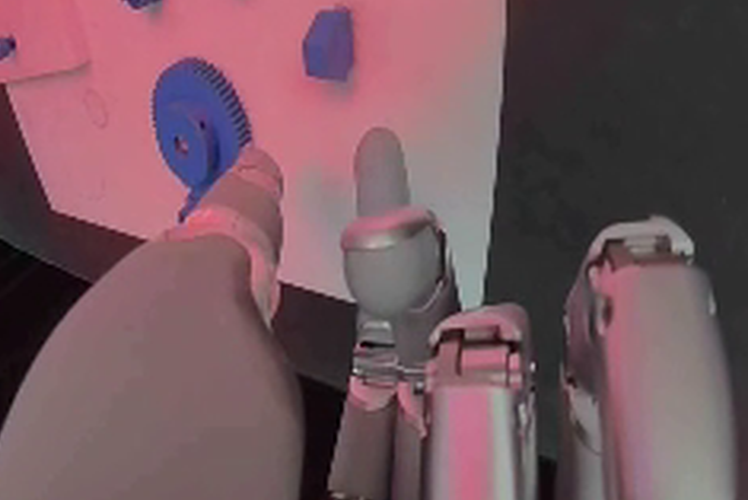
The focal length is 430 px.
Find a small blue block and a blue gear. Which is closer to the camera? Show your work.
Small blue block: pixel (326, 46), depth ~ 14.0 cm
Blue gear: pixel (198, 122), depth ~ 19.9 cm
Depths: 14.0 < 19.9
Answer: small blue block
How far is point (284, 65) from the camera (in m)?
0.179
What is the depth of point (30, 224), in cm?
43.2
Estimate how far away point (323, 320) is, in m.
0.258
